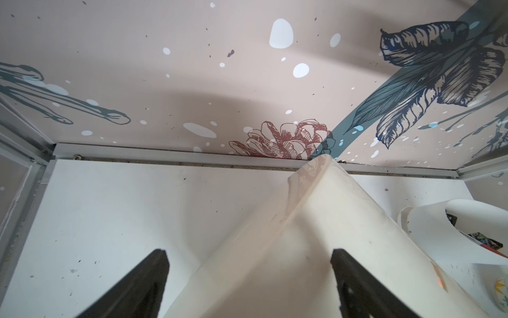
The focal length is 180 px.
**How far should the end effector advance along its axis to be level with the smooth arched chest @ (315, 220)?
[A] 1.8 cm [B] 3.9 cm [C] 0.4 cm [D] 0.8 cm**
[A]

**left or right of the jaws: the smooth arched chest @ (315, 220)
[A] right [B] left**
[A]

